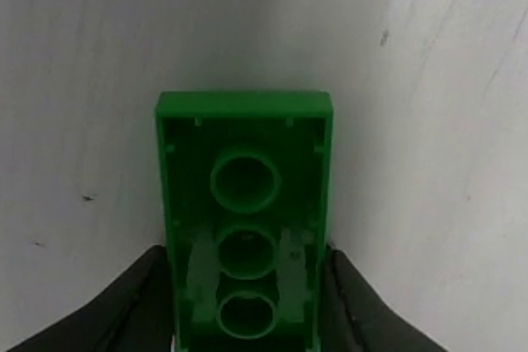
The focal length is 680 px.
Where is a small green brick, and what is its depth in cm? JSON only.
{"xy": [244, 154], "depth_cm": 12.1}
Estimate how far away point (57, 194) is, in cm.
14.0
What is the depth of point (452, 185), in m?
0.140
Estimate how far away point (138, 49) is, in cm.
12.5
